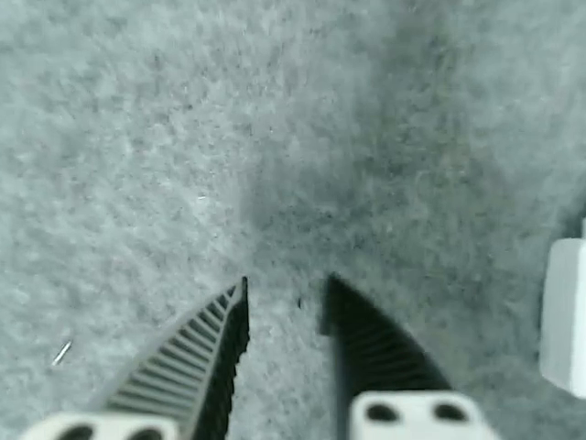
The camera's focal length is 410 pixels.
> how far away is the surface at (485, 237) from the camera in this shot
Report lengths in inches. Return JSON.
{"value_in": 5.7}
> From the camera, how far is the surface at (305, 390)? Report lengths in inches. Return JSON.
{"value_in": 5.9}
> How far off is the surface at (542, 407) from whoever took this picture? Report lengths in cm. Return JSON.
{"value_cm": 15.1}
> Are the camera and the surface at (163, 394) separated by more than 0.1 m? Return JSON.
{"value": false}
